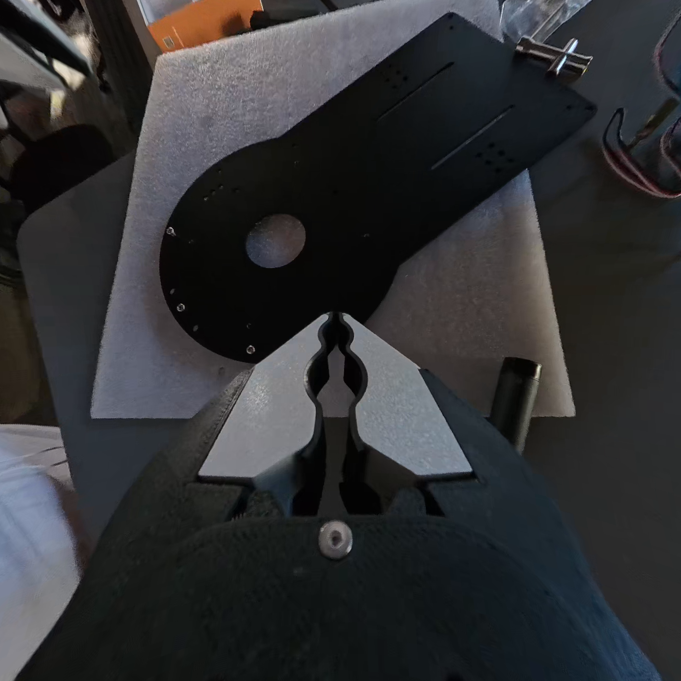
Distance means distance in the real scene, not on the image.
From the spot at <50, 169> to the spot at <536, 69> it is 164.3 centimeters.
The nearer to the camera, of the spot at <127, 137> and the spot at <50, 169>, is the spot at <50, 169>.
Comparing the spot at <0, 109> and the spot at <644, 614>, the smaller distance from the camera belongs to the spot at <644, 614>.
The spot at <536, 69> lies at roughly 18.7 centimeters from the camera.
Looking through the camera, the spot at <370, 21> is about 22.0 centimeters away.
